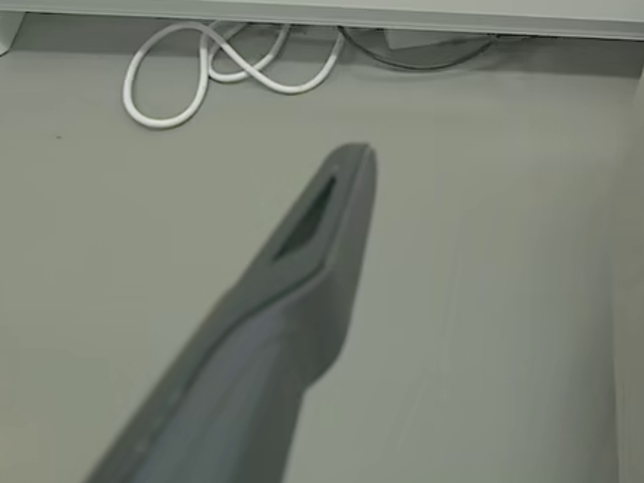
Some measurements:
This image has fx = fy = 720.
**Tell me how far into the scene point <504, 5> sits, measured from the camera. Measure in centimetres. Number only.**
60.6

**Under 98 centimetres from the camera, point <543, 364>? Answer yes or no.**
Yes

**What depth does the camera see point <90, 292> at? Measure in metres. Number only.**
0.579

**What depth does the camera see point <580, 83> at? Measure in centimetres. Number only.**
66.0

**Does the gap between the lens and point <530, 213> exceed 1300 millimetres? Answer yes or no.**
No

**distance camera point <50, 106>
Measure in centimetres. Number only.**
72.4

